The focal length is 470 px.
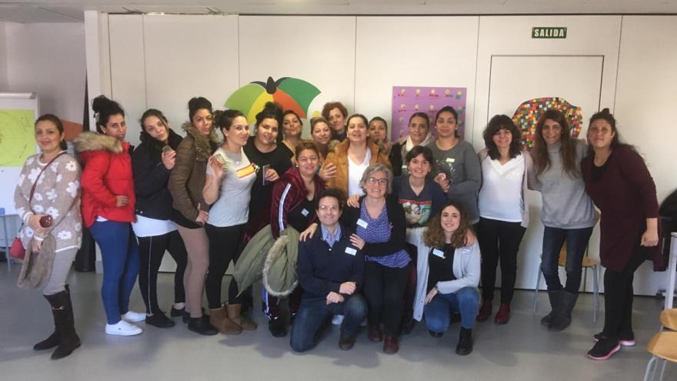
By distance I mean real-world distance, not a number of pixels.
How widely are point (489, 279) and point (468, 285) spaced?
56cm

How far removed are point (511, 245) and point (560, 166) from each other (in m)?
0.65

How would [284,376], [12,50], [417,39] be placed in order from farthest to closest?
[12,50], [417,39], [284,376]

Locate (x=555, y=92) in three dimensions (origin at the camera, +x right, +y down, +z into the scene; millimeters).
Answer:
(1906, -857, 4148)

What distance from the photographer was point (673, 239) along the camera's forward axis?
3.12 metres

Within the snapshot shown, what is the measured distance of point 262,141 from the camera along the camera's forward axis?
3361mm

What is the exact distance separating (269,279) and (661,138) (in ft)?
11.6

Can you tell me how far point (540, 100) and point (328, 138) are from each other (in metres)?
1.95

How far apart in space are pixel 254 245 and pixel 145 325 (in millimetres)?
1019

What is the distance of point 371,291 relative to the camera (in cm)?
312

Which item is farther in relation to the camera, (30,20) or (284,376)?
(30,20)

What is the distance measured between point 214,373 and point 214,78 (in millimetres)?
2744

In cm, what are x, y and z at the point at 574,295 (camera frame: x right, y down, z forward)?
(168, 75, 337)

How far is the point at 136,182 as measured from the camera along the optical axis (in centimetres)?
311

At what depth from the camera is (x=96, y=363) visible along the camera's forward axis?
285 cm

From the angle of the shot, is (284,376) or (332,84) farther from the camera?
(332,84)

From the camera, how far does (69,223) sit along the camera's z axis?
2.84 m

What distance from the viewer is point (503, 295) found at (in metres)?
3.56

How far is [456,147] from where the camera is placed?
3.50m

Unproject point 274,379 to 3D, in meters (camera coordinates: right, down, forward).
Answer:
(-0.37, 1.08, 2.70)

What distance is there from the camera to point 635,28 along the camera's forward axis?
400 cm

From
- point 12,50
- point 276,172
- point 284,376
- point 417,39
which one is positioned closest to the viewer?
point 284,376
